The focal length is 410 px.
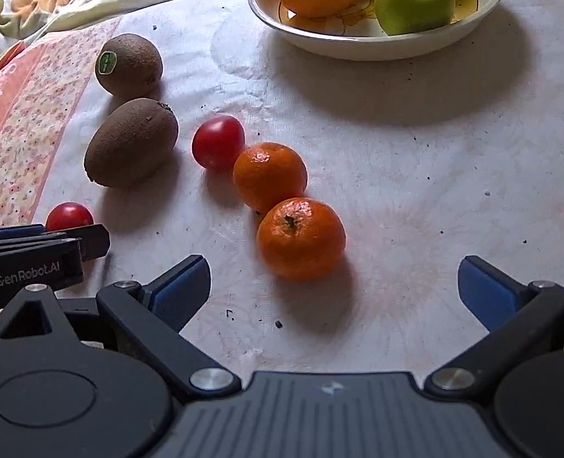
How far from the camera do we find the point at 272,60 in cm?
28.0

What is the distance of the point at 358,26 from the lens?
0.886 feet

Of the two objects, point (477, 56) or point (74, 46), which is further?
point (74, 46)

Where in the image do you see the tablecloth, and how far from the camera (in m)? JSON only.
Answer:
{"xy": [517, 176], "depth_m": 0.192}

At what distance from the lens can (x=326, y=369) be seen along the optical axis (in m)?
0.173

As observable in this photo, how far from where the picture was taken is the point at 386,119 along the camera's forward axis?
231 millimetres

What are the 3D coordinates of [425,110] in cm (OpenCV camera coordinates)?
(8.5, -7.0, 22.7)

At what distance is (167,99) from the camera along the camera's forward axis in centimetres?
28.6

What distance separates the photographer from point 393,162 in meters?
0.215

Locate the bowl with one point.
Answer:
(481, 6)

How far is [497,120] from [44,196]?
31.3 cm

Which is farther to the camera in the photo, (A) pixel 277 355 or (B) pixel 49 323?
(A) pixel 277 355

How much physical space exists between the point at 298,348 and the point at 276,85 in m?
0.173

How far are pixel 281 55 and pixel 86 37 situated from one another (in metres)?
0.252

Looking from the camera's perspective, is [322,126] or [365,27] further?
[365,27]

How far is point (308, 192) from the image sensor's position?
219 millimetres

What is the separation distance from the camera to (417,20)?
212 millimetres

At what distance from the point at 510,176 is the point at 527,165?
1.4cm

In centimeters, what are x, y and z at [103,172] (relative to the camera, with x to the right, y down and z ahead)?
(-11.0, -3.1, 23.3)
